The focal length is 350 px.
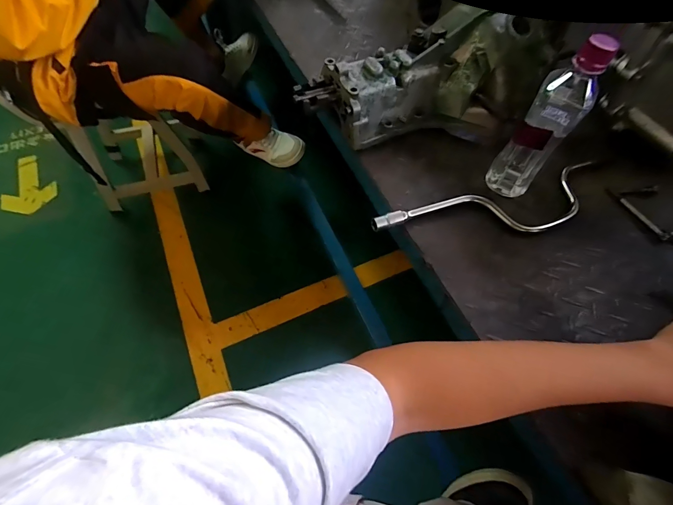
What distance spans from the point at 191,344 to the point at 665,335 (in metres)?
1.085

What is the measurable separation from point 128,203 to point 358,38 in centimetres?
106.1

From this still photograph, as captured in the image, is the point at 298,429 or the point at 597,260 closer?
the point at 298,429

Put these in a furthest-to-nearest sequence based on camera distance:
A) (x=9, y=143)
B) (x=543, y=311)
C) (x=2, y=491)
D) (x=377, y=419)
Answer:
(x=9, y=143) > (x=543, y=311) > (x=377, y=419) > (x=2, y=491)

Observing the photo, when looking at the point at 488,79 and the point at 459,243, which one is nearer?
the point at 459,243

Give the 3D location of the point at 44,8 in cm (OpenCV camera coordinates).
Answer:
(-56.1, -46.8, 66.7)

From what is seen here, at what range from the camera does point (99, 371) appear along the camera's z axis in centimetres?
99.6

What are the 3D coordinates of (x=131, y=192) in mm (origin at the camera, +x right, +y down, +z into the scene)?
(-731, -213, 1240)

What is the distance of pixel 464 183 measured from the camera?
20.16 inches

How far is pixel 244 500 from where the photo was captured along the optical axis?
14.8 cm

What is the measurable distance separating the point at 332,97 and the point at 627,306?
1.509ft

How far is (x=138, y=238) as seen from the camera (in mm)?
1237

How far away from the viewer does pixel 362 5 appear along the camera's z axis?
756mm

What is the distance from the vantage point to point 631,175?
0.524 metres

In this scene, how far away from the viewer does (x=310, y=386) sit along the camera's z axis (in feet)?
0.740

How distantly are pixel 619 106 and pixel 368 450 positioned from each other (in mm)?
587

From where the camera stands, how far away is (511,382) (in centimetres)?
29.3

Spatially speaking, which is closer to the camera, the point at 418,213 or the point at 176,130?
the point at 418,213

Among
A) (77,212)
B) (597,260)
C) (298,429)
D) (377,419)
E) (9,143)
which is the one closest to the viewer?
(298,429)

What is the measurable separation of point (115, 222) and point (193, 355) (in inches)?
24.11

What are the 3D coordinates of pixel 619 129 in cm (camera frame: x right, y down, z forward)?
(44.2, -19.2, 54.4)

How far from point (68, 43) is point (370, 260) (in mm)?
953

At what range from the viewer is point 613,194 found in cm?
51.4
